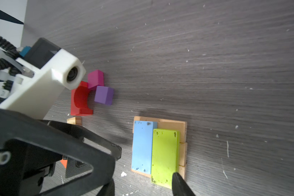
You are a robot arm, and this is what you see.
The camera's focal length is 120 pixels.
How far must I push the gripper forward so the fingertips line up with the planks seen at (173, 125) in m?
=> 0.067 m
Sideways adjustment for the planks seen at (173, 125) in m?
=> 0.038 m to the right
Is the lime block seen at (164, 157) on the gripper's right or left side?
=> right
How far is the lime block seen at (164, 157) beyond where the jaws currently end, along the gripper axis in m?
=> 0.041 m
